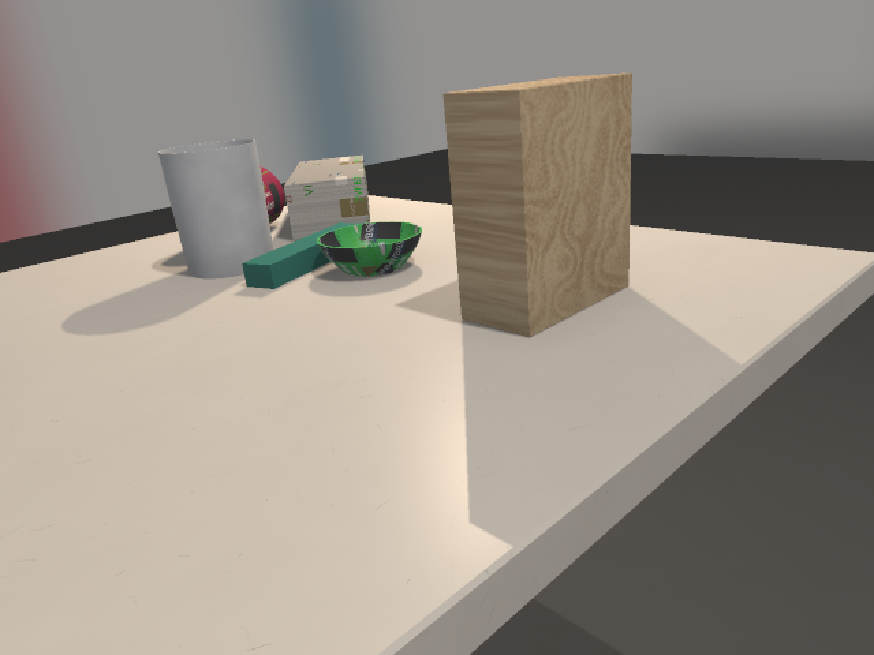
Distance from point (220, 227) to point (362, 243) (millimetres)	128
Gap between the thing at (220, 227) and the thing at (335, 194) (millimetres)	51
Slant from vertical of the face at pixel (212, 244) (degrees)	2
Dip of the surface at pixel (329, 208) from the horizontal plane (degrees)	90
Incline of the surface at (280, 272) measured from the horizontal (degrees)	90
